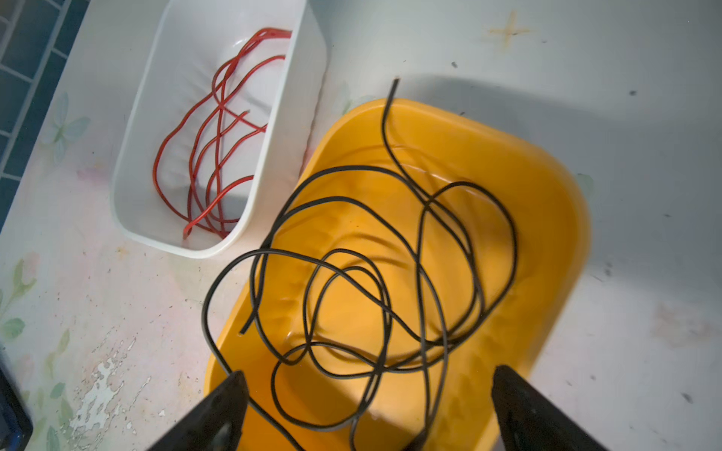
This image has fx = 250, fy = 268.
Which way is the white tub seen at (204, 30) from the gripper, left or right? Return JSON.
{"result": "left"}
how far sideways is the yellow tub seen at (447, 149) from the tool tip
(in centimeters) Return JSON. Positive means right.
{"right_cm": 5.8}
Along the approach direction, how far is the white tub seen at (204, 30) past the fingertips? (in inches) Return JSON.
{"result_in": 11.4}
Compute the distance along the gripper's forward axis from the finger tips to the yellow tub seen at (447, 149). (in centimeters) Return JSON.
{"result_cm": 12.1}
